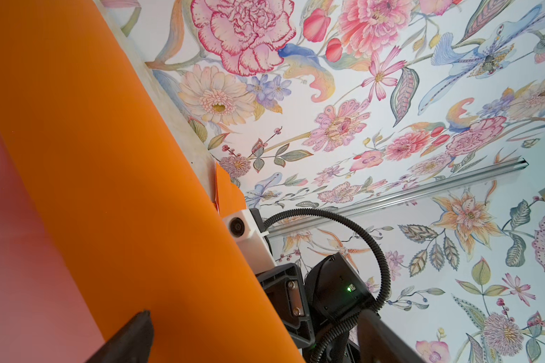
- find the forward offset of the orange sheet located at [208, 299] from the fingertips along the gripper's axis
- 1.1 centimetres
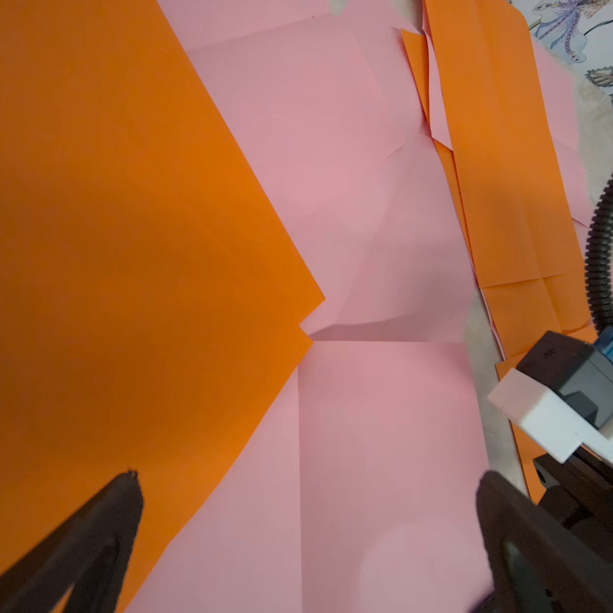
- find the forward offset of the orange sheet located at [74, 292] from the fingertips along the gripper's axis
- 6.0 centimetres
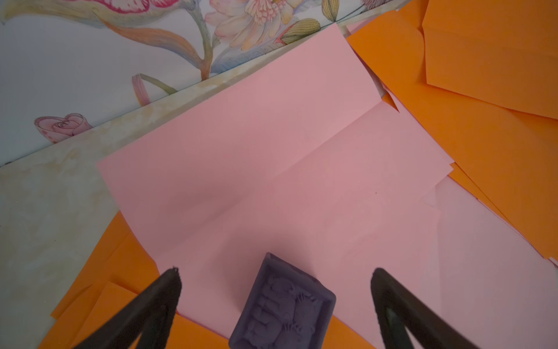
- find the forward offset of the orange sheet located at [504, 158] from the fingertips along the gripper's axis
- 12.8 centimetres
